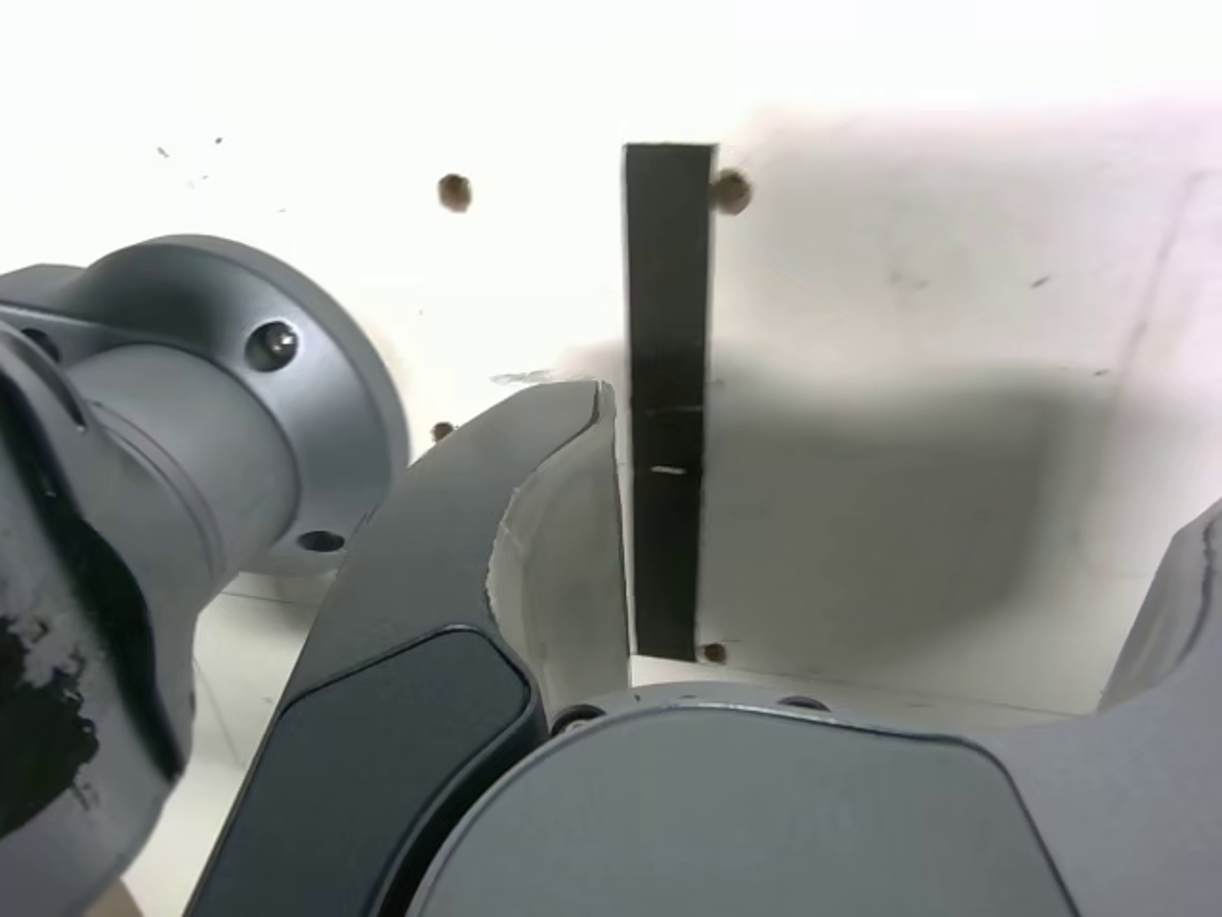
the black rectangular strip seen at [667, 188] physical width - 18 mm
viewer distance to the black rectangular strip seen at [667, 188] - 164 mm
